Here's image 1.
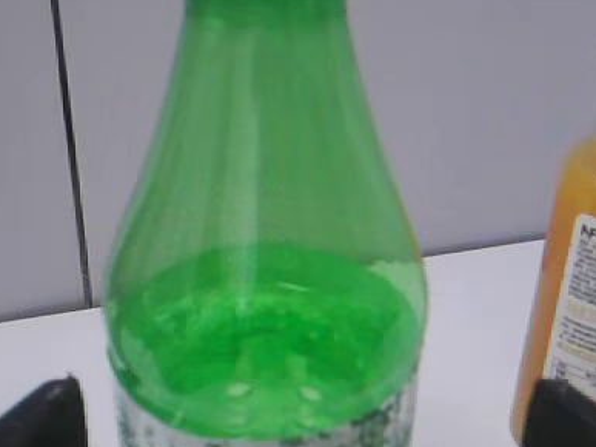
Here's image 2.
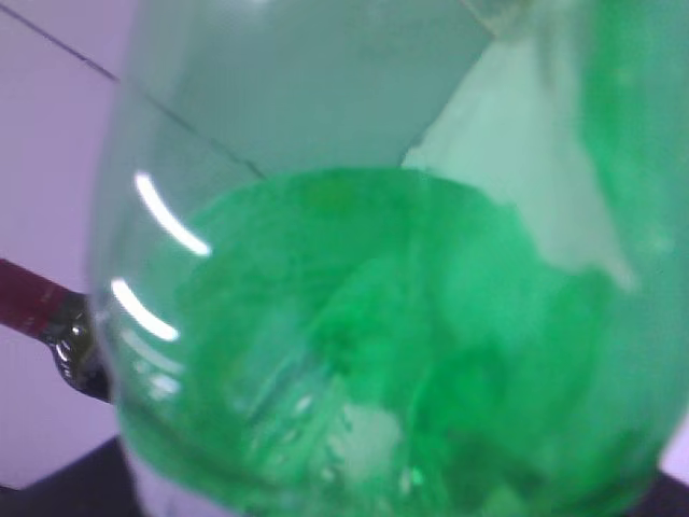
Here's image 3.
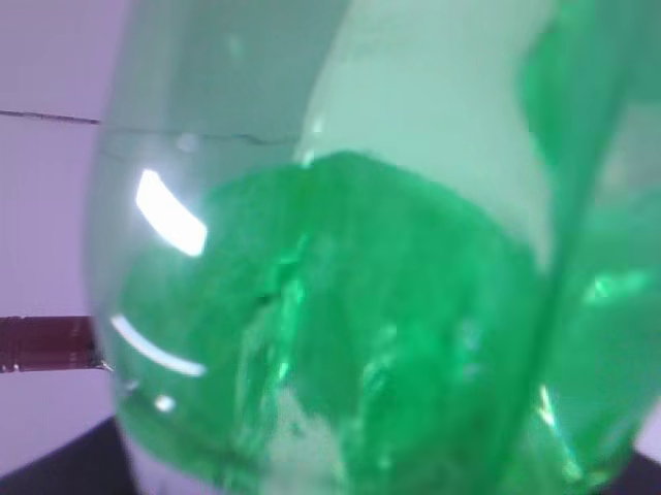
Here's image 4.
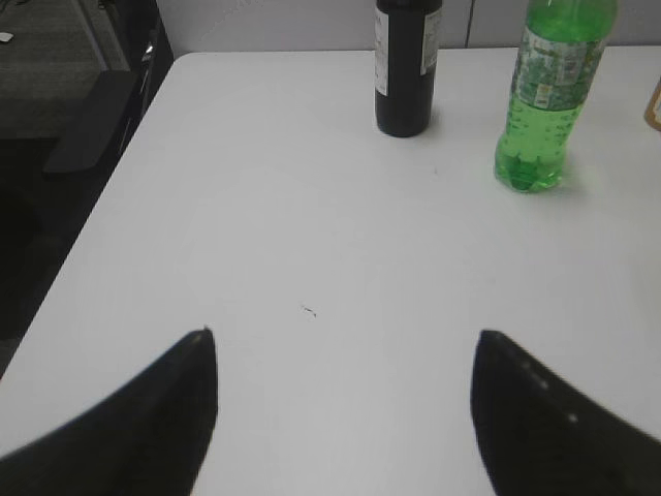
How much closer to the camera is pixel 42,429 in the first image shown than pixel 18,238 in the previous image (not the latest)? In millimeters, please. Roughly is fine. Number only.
276
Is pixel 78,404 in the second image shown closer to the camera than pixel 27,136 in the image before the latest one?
No.
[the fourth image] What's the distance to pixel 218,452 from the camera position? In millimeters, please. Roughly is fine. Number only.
315
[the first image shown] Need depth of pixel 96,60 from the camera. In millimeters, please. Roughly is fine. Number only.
355
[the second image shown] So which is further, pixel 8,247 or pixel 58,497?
pixel 8,247
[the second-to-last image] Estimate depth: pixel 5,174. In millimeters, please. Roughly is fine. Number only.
363
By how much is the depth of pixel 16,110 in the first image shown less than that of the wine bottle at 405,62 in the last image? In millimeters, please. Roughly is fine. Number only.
111
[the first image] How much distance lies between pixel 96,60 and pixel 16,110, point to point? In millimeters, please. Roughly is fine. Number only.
44
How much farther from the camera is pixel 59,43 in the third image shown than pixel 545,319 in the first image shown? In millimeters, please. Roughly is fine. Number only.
55
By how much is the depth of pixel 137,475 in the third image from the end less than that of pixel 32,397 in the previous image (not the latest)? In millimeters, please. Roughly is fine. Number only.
358
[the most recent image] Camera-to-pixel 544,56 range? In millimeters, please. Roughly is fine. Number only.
361
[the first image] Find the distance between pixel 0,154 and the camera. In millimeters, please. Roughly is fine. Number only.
359
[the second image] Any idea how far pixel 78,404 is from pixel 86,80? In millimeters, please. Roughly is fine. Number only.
289
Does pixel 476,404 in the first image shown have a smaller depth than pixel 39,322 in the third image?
No.
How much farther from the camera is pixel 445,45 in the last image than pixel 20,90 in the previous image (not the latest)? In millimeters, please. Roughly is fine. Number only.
294
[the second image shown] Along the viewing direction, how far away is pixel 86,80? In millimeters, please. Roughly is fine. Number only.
359
